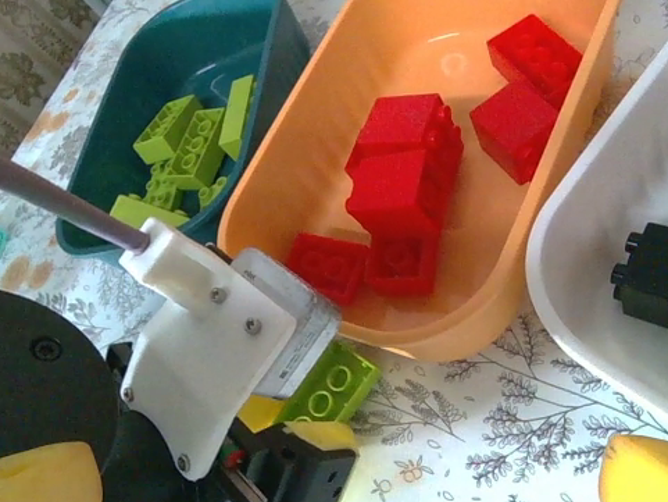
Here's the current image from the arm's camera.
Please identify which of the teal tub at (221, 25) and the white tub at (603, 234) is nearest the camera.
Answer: white tub
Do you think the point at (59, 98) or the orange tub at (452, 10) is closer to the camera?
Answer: orange tub at (452, 10)
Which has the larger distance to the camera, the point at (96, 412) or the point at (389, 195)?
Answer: point at (389, 195)
